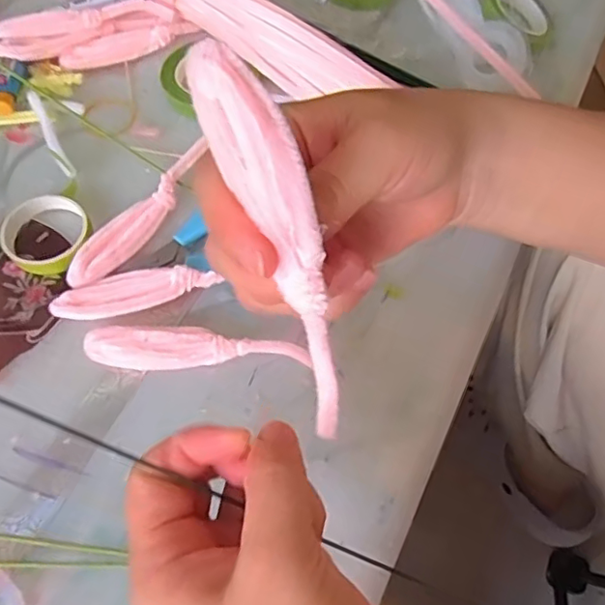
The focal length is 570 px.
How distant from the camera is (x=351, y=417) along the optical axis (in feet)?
1.003

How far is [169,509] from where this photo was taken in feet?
0.654

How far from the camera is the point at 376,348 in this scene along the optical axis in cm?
33.0

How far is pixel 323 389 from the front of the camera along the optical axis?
198mm

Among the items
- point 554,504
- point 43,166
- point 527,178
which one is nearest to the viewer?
point 527,178

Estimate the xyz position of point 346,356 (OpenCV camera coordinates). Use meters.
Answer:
(0.026, 0.031, 0.327)

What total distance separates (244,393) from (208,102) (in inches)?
7.42

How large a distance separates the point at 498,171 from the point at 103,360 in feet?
0.746

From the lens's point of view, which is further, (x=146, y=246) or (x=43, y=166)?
(x=43, y=166)

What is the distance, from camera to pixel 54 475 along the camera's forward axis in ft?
0.992

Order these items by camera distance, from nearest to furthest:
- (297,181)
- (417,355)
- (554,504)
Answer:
(297,181)
(417,355)
(554,504)

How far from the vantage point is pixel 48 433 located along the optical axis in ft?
1.025

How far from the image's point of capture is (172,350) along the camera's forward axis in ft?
1.058

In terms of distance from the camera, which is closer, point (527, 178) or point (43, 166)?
point (527, 178)

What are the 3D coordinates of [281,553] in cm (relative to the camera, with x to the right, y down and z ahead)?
(-0.6, 7.4, 16.7)

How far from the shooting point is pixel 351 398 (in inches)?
12.25

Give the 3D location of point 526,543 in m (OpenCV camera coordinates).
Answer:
(0.297, 0.320, 0.720)

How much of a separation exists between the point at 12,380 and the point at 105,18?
268 millimetres

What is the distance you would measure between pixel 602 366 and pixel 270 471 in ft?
0.933

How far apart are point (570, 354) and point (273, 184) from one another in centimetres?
29.7

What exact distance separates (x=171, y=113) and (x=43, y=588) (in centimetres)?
30.5

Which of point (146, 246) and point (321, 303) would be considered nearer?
point (321, 303)

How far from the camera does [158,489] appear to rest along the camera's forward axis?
0.662 feet
